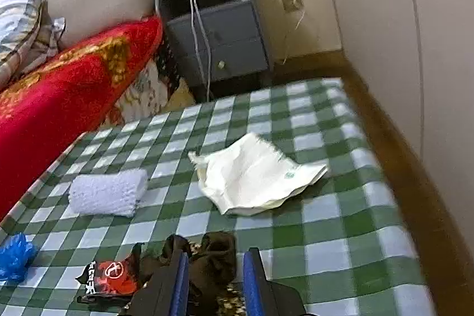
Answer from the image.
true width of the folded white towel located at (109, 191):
4.7 centimeters
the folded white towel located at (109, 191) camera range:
37.2 centimeters
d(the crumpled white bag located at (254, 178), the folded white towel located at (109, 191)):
16.1 centimeters
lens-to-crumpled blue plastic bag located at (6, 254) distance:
31.9 centimeters
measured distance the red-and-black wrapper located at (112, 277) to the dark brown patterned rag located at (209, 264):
9.3 centimeters
